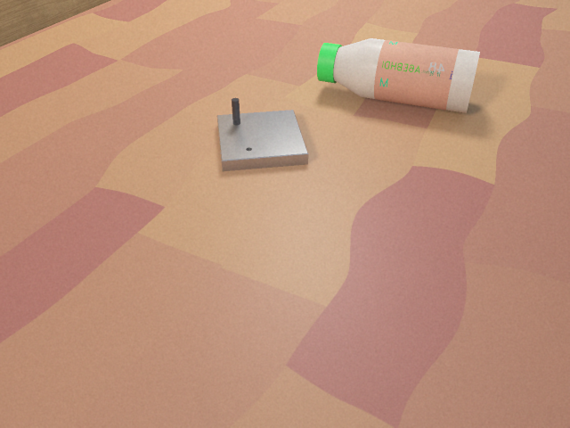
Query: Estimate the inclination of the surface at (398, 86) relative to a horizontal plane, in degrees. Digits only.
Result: 86
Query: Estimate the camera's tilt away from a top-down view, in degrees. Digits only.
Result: 52
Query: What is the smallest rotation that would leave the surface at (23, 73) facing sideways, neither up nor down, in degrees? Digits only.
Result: 90
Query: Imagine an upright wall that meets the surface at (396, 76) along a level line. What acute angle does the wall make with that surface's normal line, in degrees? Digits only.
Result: 73
